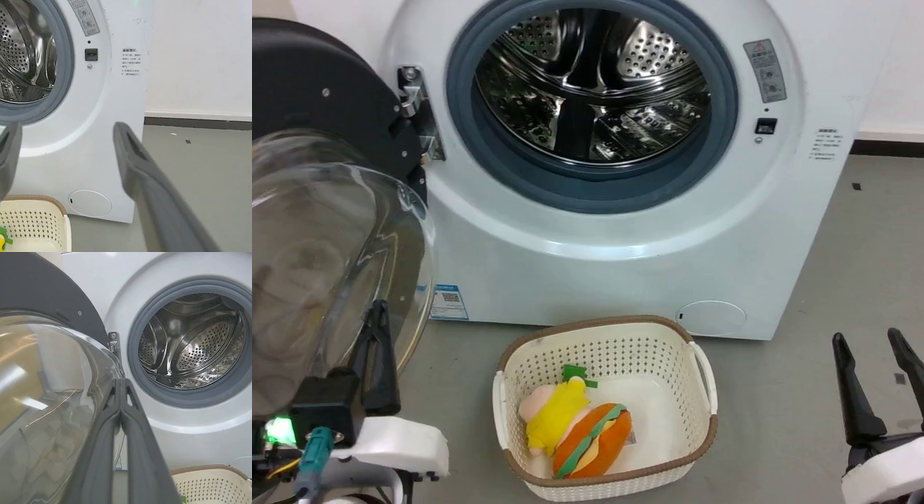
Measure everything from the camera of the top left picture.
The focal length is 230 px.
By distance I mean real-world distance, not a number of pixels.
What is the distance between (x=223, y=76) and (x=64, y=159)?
0.688 m

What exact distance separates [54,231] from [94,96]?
371mm

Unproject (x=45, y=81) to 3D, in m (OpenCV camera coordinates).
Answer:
(-0.300, -0.170, 0.822)

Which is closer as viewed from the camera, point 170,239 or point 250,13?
point 170,239

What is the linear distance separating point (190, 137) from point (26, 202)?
0.705 m

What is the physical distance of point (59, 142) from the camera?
504 mm

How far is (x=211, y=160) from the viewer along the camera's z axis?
90.9 centimetres

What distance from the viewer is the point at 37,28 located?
71.6cm

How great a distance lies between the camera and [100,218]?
63.5 cm

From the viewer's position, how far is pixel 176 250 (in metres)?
0.066

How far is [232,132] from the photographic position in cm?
106.1

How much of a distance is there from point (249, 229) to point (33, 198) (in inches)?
22.18

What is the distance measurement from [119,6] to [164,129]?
29.88 inches

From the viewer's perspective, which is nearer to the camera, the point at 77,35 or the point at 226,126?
the point at 77,35

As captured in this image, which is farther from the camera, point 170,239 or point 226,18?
point 226,18

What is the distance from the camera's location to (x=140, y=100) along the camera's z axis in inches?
16.82

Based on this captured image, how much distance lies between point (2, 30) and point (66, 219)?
0.651 meters

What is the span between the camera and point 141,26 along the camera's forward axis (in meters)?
0.357

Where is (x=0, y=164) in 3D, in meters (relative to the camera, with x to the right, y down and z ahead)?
(-0.045, 0.014, 0.076)

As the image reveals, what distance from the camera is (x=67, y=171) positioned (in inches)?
21.15

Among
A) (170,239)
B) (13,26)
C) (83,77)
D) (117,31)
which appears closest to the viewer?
(170,239)

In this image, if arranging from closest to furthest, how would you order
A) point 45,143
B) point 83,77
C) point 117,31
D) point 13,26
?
point 117,31 → point 83,77 → point 45,143 → point 13,26

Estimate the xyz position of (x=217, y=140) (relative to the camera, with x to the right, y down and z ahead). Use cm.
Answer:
(34.1, 5.6, 100.8)
